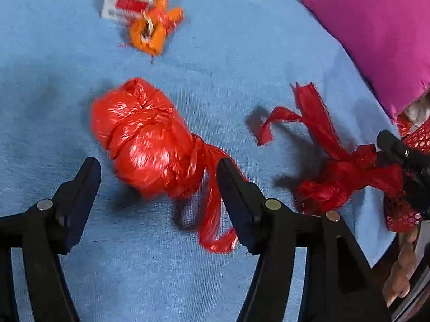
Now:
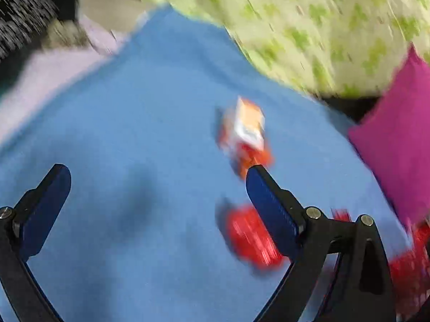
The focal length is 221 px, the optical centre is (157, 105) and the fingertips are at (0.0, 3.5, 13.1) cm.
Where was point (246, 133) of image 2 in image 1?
out of view
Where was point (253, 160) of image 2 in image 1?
[143, 16]
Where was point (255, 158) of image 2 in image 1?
[143, 15]
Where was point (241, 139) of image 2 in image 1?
out of view
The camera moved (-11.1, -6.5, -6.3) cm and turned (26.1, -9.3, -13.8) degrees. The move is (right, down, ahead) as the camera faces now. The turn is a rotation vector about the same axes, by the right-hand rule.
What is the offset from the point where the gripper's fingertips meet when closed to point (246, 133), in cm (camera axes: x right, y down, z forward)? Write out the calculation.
Match in image 1: out of view, so can't triangulate
Depth by eye ≈ 31.0 cm
Right of the camera ≈ 13.4 cm
Down from the camera ≈ 4.2 cm
Offset = (right, down, depth) − fingertips = (13.4, 4.2, 31.0) − (0.0, 3.5, 13.1) = (13.4, 0.7, 17.9) cm
Between the fingers? no
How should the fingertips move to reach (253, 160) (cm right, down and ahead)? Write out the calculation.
Match in image 1: (143, 16)
Lens distortion: too large to triangulate
Depth by eye ≈ 30.0 cm
Right of the camera ≈ 14.4 cm
Down from the camera ≈ 8.2 cm
Offset = (right, down, depth) − fingertips = (14.4, 8.2, 30.0) − (0.0, 3.5, 13.1) = (14.4, 4.7, 16.9) cm
Between the fingers? no
